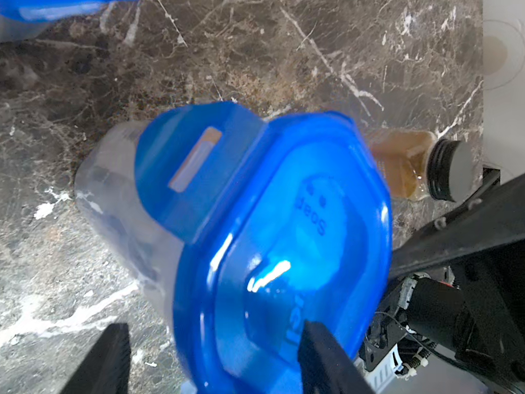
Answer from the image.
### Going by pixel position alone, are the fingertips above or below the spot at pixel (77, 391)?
above

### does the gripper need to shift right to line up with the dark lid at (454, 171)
yep

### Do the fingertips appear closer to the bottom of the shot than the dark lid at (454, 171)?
yep

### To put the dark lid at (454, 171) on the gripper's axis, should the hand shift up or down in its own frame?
down

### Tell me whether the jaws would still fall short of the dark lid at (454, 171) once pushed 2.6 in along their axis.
yep

